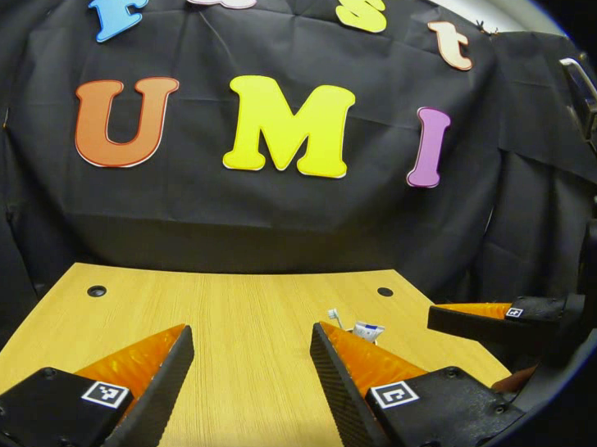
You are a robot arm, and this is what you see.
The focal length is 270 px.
Compute the depth of point (439, 381) in camera coordinates. I need it in inches.
2.8

I'd like to know the distance between point (374, 409) and point (66, 214). I need it in inches.
28.7

Find the depth of point (154, 340). I need it in inches.
4.3

When you look at this photo, can you tell me which of the two, point (217, 148) or point (374, 409), is positioned farther away from the camera that took it?
point (217, 148)

Please report the distance between the lens and point (66, 214). I need it in inches.
18.3

In this picture, how far from the camera is point (294, 98)? I need it in inches.
22.1

What is the depth value of point (161, 211)? I need it in inches.
21.7

